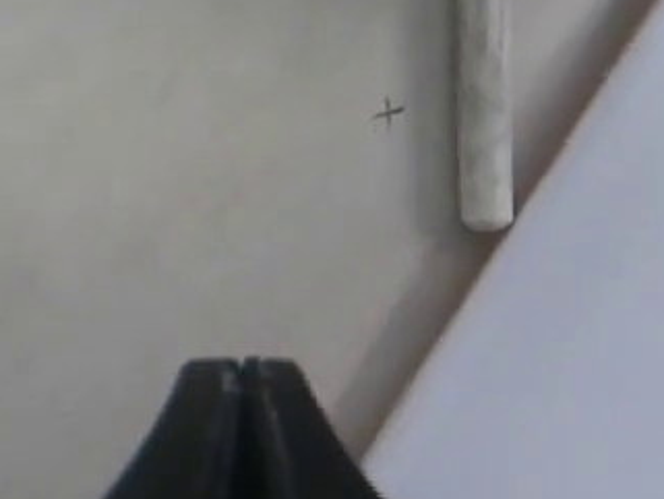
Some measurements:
The spot at pixel (265, 460) and the spot at pixel (497, 172): which is further from the camera?

spot at pixel (497, 172)

Which one is deeper in the image, the spot at pixel (631, 398) or the spot at pixel (199, 102)?

spot at pixel (631, 398)

depth from camera for the spot at pixel (617, 477)
Use inches. Round it. Number only.

13

So how far away from us is the spot at pixel (292, 34) in this picture? Use inches. Round it. Number only.

11

What's the depth of the spot at pixel (189, 199) in this frame? Use inches. Round it. Number only.

10

Distance from the spot at pixel (631, 398) to the spot at pixel (497, 172)? Use inches. Round it. Number only.

3

